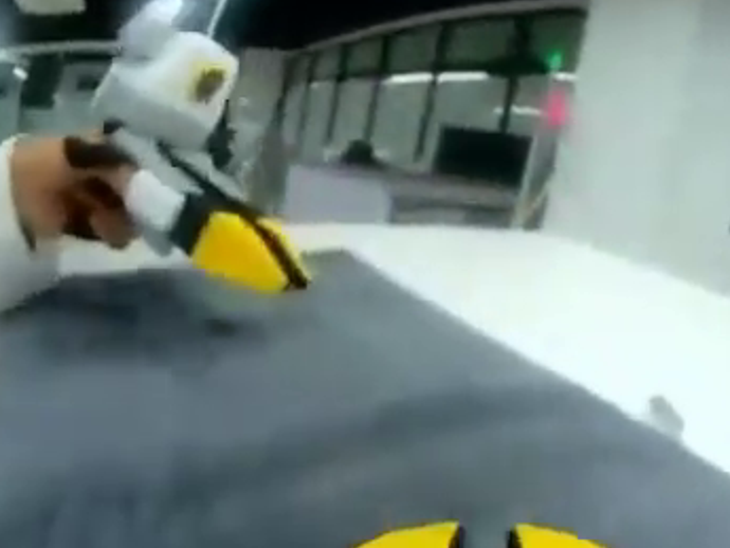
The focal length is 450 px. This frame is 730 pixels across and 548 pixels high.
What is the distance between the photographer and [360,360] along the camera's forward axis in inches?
10.82

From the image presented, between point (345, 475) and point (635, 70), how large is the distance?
8.560ft

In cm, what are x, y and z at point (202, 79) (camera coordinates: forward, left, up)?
(23.9, 10.1, 11.5)

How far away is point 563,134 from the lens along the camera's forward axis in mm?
2333

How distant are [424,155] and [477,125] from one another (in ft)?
2.13

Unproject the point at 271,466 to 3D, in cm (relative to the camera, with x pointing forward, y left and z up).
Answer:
(17.3, 4.2, -7.8)

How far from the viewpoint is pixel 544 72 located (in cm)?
309.4

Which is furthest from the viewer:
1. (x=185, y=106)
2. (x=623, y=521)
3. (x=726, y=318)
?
(x=726, y=318)

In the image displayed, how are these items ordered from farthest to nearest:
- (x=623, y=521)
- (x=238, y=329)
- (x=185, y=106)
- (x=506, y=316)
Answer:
(x=506, y=316) → (x=238, y=329) → (x=185, y=106) → (x=623, y=521)

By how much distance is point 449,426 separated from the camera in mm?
212

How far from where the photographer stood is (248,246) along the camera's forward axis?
21.3 centimetres

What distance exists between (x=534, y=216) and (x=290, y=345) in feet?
8.09

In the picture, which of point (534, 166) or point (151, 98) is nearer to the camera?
point (151, 98)

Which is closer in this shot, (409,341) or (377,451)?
(377,451)

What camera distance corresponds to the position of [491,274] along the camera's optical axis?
1.688ft

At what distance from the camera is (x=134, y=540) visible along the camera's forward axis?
123 millimetres

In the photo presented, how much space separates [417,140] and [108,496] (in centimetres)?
428.4

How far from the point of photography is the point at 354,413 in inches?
8.60

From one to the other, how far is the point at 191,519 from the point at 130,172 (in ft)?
0.55

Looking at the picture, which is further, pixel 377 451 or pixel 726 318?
pixel 726 318

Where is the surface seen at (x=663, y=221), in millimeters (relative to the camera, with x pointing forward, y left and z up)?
(1984, -1539, 319)

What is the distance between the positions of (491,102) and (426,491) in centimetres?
381.1

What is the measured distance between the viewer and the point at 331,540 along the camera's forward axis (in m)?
0.14
